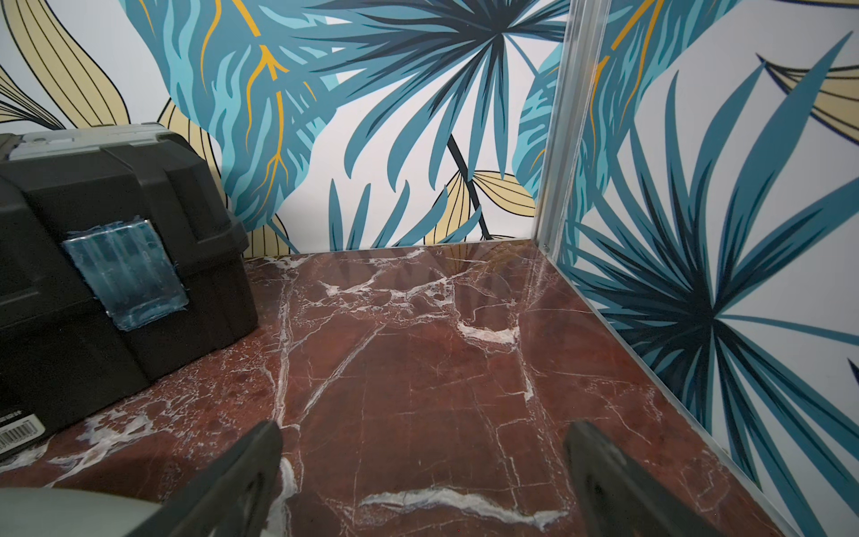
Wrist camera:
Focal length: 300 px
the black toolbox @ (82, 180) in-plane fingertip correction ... left by 9.0 inches, up by 1.8 inches
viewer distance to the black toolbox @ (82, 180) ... 7.9 inches
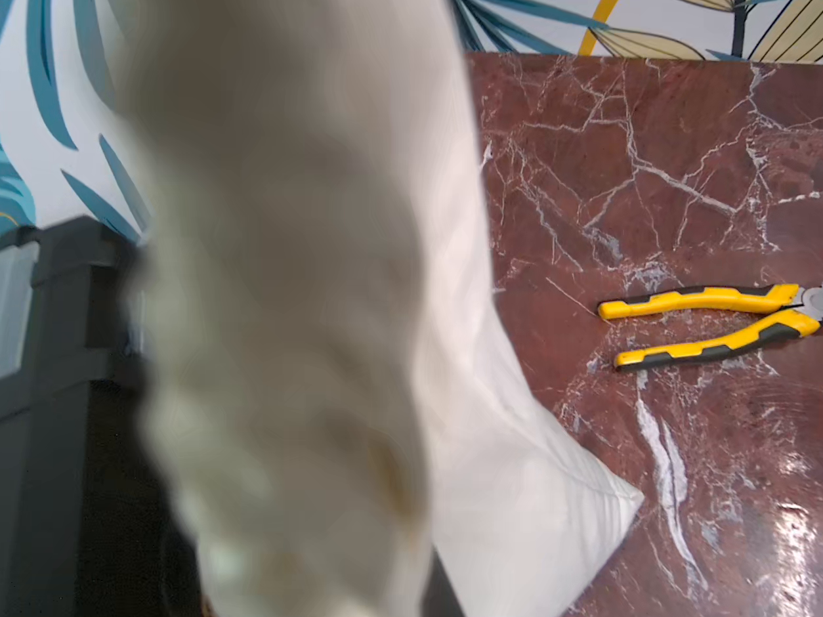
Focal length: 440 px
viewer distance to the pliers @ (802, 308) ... 11.6 inches
